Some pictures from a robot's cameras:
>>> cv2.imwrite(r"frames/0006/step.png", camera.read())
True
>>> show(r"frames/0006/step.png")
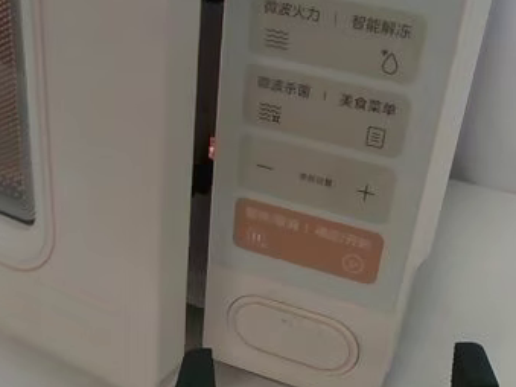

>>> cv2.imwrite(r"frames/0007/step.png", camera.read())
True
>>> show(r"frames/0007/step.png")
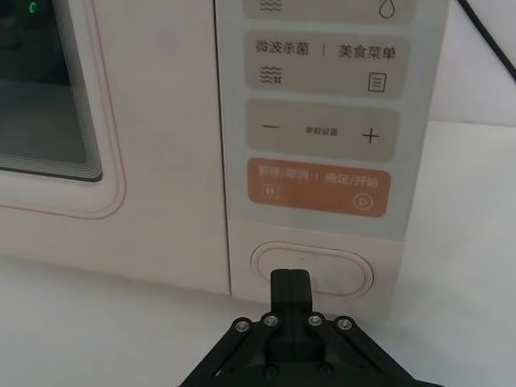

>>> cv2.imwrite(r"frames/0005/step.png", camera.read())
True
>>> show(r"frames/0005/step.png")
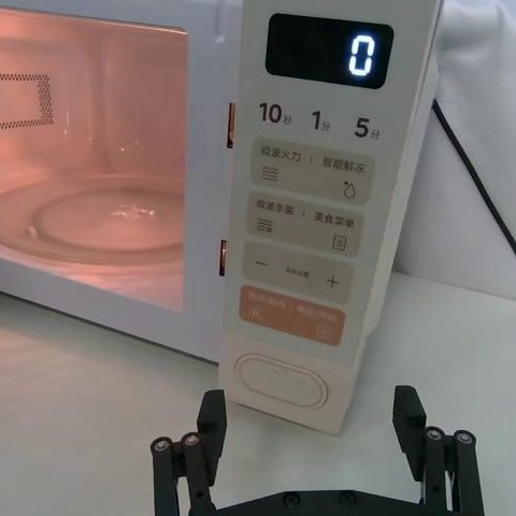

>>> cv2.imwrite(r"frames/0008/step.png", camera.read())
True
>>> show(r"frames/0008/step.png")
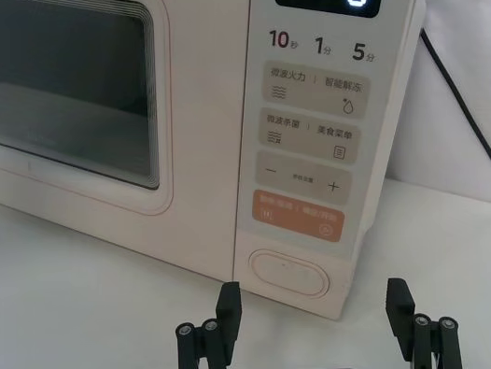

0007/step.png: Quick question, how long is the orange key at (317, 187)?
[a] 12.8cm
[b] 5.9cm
b
